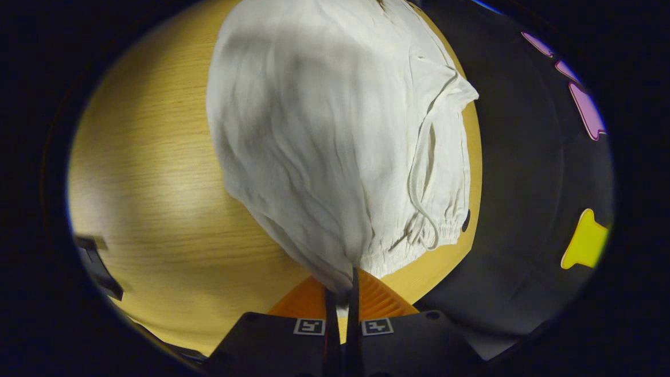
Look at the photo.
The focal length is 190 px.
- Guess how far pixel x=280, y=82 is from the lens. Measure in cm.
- About 10.4 centimeters from the camera.
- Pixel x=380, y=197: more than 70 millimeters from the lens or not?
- yep
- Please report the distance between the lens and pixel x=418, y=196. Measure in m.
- Estimated at 0.179 meters.
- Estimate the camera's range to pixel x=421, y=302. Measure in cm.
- Roughly 44.5 centimeters from the viewpoint.
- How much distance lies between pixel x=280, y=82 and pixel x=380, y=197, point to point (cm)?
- Close to 13.0 centimeters.
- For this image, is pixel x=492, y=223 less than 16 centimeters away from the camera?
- nope
